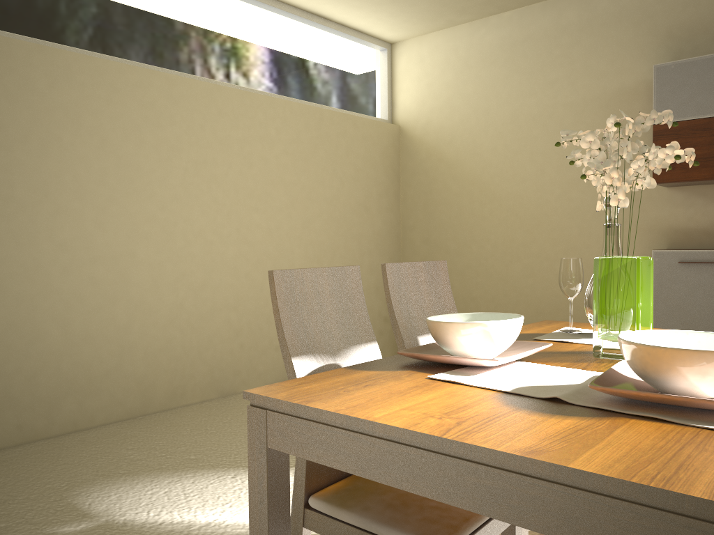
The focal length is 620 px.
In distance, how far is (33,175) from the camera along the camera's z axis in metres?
3.41

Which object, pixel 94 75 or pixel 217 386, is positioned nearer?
pixel 94 75

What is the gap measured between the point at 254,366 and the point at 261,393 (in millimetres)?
3488

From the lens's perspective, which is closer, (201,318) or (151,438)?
(151,438)

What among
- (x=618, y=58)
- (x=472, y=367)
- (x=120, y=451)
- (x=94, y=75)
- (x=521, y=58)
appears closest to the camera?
(x=472, y=367)

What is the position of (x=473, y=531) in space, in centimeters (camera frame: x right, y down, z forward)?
(25, 58, 135)

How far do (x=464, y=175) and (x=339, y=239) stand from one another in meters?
1.25

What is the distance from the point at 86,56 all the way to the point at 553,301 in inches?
148

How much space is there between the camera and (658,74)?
4.07 m

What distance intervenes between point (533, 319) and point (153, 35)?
356 cm

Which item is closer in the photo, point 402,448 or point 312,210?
point 402,448

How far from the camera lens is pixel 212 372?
4.32m

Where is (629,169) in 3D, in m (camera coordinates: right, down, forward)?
(0.64, -0.23, 1.46)

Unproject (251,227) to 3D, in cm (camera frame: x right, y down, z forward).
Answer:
(-78, -30, 456)

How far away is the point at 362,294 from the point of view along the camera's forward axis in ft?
5.91

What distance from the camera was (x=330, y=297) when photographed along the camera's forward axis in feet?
5.55

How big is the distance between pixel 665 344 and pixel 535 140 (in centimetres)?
406

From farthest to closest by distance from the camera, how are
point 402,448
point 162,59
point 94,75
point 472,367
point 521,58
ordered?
point 521,58 → point 162,59 → point 94,75 → point 472,367 → point 402,448

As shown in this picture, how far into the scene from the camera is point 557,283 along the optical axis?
493 centimetres

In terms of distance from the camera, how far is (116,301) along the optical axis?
3.78 meters

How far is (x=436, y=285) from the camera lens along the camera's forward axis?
7.16 ft

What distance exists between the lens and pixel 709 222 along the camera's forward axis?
421 cm

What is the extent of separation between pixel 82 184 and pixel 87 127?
343 millimetres
